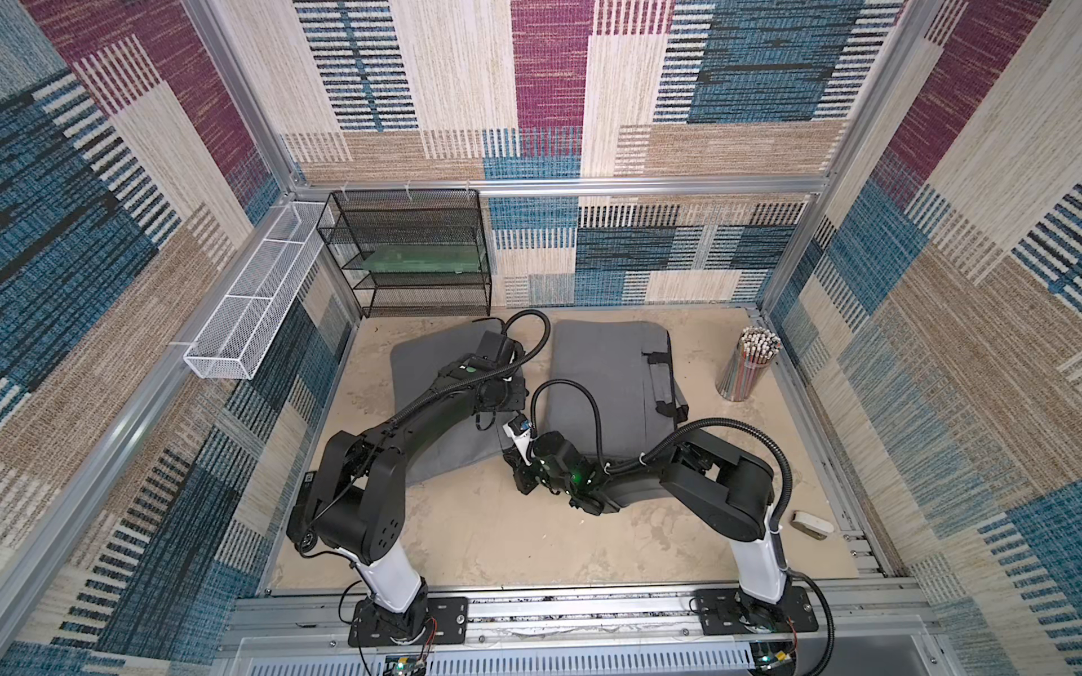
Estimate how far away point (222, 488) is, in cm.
75.1
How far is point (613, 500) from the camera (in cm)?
67.9
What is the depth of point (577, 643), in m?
0.738
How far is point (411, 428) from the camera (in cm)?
53.1
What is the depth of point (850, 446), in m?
0.951
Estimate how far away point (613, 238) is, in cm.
110.2
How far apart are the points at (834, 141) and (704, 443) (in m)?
0.786
